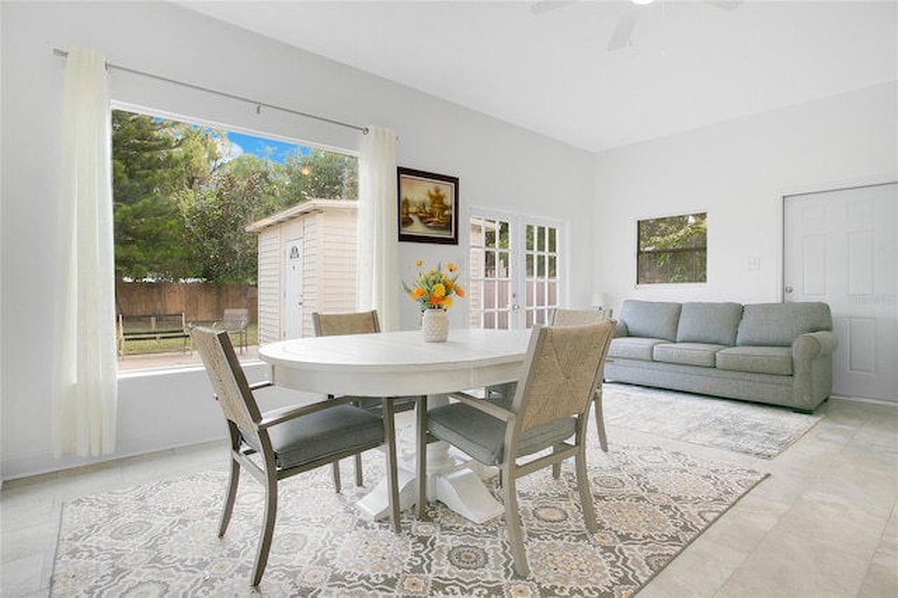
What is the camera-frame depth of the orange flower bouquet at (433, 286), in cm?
225.2
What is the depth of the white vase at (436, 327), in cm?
231.4
